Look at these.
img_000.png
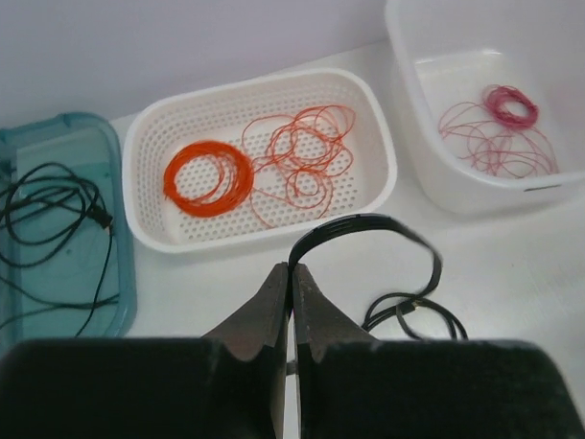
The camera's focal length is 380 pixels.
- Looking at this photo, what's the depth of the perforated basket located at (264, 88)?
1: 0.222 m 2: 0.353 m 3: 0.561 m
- 3
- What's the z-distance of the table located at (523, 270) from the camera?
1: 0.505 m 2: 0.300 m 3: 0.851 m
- 1
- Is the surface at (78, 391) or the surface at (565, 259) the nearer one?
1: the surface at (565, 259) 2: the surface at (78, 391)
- 2
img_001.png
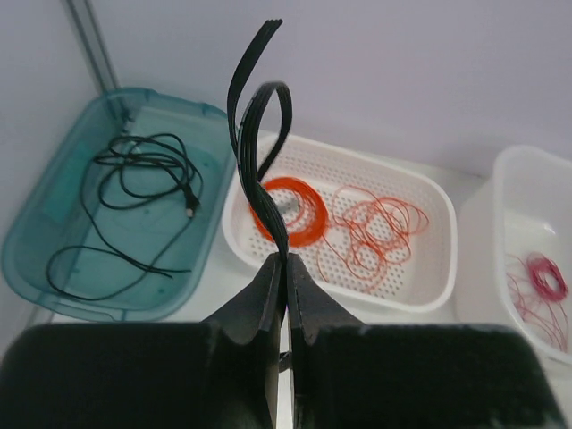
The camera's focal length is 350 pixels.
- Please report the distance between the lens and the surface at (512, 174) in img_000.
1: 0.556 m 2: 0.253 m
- 1
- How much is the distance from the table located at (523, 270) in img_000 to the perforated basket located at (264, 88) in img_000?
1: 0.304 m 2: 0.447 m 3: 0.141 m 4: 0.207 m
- 2
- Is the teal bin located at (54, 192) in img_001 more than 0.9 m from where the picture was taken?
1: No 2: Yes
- 1
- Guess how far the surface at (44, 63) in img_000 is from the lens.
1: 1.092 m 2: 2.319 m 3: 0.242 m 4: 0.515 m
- 4
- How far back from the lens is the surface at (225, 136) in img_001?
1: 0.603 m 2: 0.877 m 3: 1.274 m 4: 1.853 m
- 1
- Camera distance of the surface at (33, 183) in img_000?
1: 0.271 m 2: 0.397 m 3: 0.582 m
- 3
